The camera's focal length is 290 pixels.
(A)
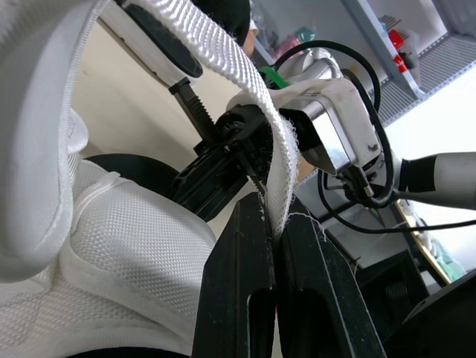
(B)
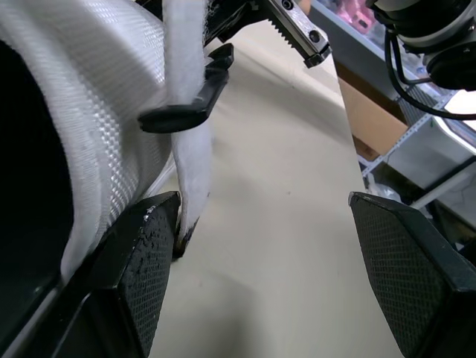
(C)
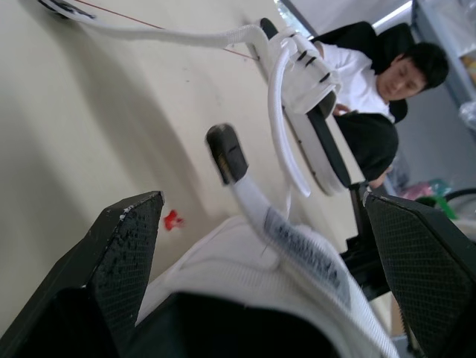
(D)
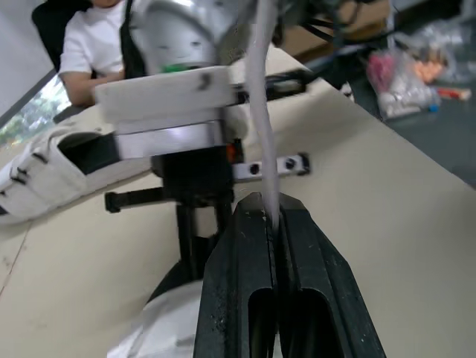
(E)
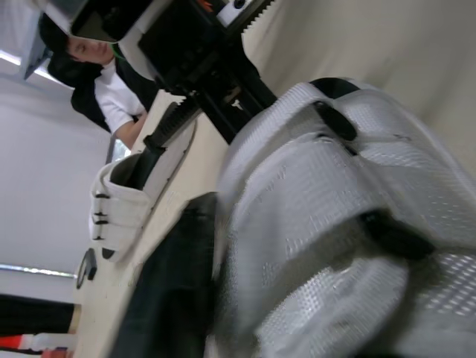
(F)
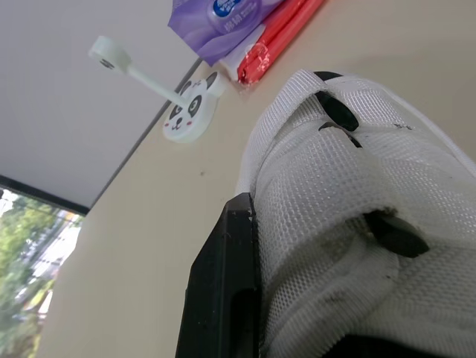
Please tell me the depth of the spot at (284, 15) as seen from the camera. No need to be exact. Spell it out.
twenty-six centimetres

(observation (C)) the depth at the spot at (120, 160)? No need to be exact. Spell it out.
fourteen centimetres

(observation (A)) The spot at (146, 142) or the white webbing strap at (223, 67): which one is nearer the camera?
the white webbing strap at (223, 67)

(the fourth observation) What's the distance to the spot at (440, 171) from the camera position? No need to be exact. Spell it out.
twenty-one centimetres

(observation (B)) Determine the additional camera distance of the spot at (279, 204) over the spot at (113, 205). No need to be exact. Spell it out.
nine centimetres

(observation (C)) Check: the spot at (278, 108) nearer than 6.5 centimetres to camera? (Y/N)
N

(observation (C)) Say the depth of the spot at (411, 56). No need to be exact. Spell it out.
one hundred five centimetres

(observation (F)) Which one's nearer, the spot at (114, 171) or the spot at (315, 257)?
the spot at (315, 257)

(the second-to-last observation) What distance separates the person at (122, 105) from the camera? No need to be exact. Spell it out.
one hundred twelve centimetres

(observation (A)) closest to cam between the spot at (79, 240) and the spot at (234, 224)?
the spot at (234, 224)

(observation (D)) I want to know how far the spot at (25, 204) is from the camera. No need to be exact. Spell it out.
thirty-two centimetres

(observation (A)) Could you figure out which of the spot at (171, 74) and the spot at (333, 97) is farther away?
the spot at (171, 74)

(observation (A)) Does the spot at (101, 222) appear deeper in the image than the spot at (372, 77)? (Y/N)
N

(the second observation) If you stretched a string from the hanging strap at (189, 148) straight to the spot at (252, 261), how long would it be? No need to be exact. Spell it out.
seven centimetres

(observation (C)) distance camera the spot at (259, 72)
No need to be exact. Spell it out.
thirty-five centimetres

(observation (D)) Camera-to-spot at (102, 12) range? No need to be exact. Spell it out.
one hundred one centimetres

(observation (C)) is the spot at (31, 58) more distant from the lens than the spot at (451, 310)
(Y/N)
Y

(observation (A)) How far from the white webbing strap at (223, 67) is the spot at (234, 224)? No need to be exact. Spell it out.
four centimetres

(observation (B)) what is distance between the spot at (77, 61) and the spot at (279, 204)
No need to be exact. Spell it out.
twelve centimetres

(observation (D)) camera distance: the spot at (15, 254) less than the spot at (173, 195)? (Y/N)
N

